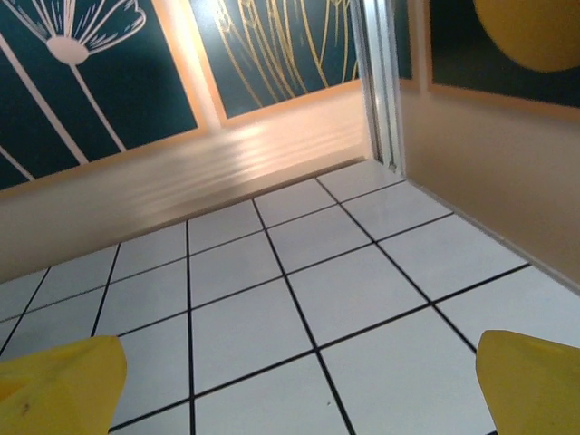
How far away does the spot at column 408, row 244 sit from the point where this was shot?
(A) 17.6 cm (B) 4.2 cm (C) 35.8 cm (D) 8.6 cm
C

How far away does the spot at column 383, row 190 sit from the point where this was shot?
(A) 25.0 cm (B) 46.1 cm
B

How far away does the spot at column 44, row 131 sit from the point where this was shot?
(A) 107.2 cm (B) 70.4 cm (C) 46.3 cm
C

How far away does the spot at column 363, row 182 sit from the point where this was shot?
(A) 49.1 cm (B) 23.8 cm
A

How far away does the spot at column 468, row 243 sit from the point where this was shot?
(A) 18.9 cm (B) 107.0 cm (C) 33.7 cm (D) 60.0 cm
C

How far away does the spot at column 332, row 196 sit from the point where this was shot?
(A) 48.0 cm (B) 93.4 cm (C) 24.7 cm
A

